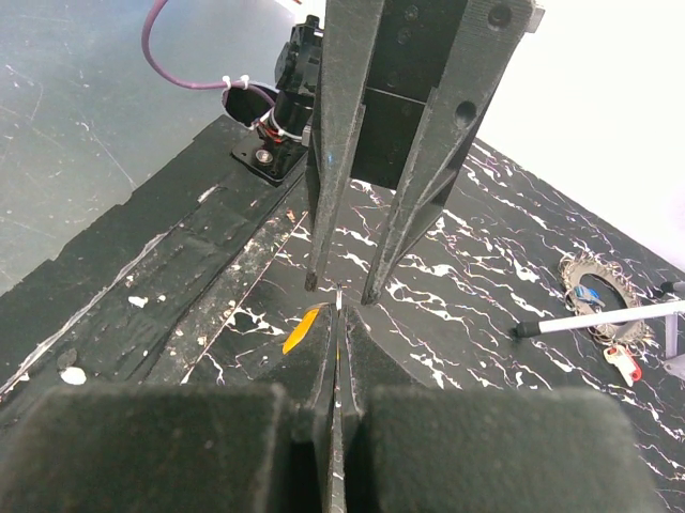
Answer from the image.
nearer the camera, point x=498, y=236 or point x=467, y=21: Point x=467, y=21.
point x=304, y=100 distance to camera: 485 mm.
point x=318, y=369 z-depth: 88 mm.
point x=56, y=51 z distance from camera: 482 mm.
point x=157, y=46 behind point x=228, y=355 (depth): 181 mm.
